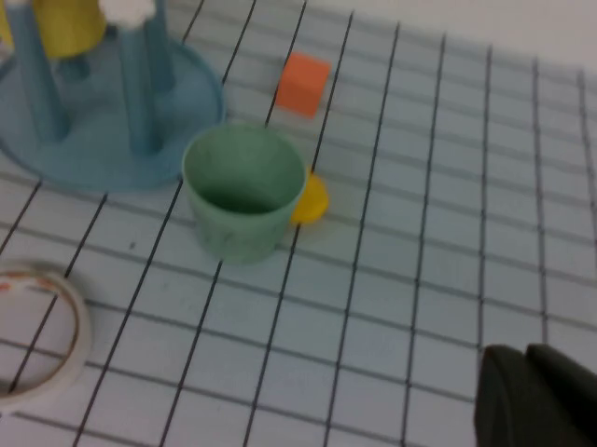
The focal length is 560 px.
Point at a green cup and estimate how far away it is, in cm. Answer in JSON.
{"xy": [243, 172], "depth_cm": 39.7}
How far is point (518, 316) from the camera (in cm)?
40.0
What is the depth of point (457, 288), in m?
0.404
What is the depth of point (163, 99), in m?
0.444
